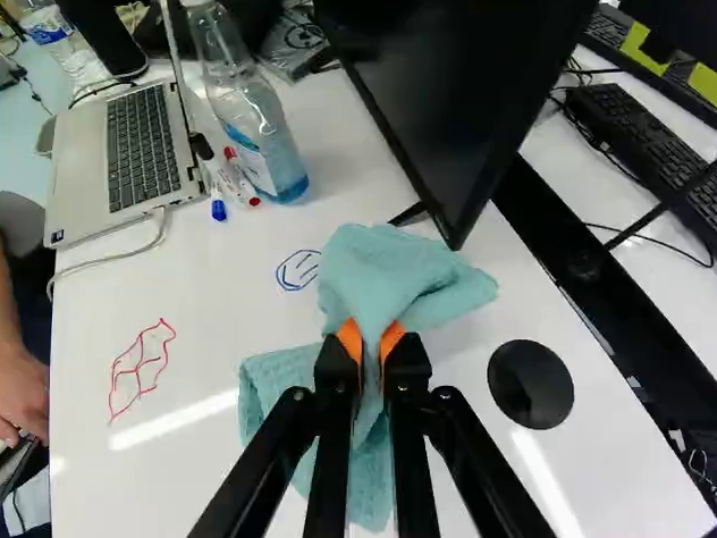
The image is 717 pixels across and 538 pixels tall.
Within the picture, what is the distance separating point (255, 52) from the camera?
1.795 feet

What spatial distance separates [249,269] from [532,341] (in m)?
0.354

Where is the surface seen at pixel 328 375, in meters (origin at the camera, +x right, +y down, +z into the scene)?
(-0.013, 0.048, 0.121)

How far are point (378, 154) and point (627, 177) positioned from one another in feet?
1.232

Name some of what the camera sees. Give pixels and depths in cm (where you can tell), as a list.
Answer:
- round black disc (531,384): 27.7 cm
- dark monitor (448,98): 22.5 cm
- small blue drawing (298,269): 35.4 cm
- red scribble (142,364): 31.2 cm
- green towel (393,268)
- open laptop (142,148): 44.5 cm

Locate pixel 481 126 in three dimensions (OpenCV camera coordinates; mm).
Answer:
(90, -104, 198)

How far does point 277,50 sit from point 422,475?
0.693 metres

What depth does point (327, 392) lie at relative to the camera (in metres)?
0.123

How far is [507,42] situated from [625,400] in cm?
35.3

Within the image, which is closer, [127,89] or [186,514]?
[186,514]

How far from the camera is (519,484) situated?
3.29 inches

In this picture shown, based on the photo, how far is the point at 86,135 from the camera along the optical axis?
46.6 centimetres

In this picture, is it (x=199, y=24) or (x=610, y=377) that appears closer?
(x=199, y=24)

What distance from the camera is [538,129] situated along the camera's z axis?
17.11 inches

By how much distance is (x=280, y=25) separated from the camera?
1.881 ft

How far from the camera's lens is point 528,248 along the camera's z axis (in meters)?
0.357

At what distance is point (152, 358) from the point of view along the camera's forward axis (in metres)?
0.314
